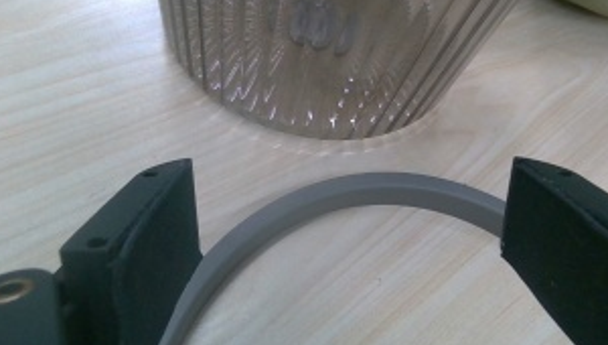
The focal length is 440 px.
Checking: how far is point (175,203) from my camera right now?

8.9 cm or so.

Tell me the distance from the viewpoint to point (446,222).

That's 20.7 cm.

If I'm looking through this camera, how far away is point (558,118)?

It's 26.1 cm away.

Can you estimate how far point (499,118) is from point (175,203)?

Estimated: 21.7 cm.

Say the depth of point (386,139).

Roughly 22.7 cm from the viewpoint.

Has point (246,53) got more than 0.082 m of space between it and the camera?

yes

